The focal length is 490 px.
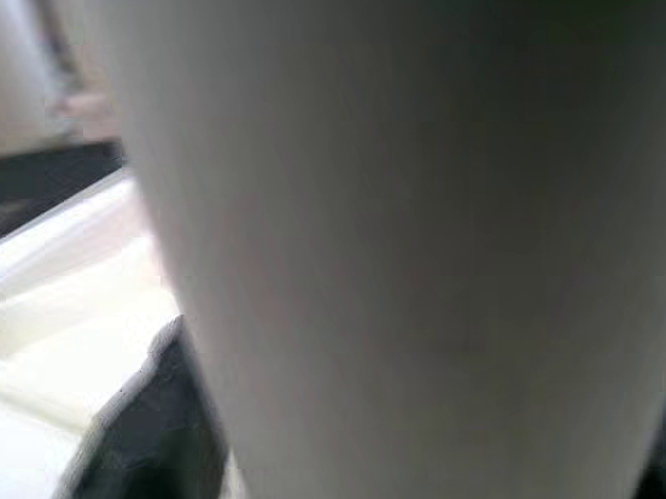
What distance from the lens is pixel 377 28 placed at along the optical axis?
0.122 feet

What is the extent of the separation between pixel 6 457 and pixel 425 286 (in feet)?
0.756

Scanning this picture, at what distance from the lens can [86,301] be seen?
0.298 m

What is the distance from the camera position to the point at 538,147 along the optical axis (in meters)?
0.040

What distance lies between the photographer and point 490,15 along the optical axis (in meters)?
0.036

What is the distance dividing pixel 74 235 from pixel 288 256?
0.339 metres

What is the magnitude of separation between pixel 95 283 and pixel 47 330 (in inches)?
1.82

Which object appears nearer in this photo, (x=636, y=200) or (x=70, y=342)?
(x=636, y=200)

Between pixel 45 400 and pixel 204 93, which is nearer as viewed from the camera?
pixel 204 93

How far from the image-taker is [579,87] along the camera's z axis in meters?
0.039

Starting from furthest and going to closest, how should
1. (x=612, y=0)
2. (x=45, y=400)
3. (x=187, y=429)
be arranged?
(x=45, y=400) → (x=187, y=429) → (x=612, y=0)

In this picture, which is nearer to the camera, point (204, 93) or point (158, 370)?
point (204, 93)

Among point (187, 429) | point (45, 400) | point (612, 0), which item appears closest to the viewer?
point (612, 0)

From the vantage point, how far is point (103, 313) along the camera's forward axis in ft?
0.945

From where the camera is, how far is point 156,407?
2.45 inches

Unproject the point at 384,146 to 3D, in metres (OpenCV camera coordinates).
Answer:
(0.004, -0.009, 0.041)

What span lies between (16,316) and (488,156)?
0.318 meters

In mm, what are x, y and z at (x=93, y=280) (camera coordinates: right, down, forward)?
(-159, 20, 316)

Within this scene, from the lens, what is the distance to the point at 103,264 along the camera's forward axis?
13.06 inches

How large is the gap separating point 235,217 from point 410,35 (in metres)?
0.024

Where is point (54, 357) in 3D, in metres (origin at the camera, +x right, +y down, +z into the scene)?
(-0.150, 0.058, 0.256)

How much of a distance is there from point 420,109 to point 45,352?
283 millimetres

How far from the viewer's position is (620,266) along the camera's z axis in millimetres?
47
